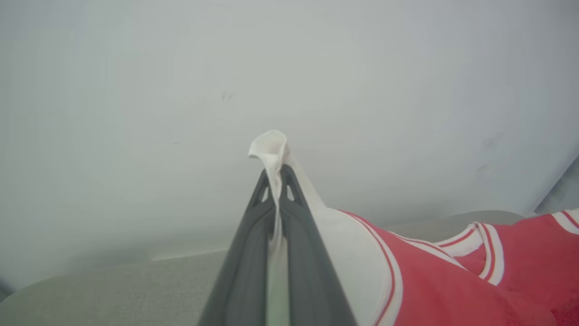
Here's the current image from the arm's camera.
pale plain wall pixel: x=135, y=91
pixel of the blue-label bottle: not visible
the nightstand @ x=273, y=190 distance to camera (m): not in view
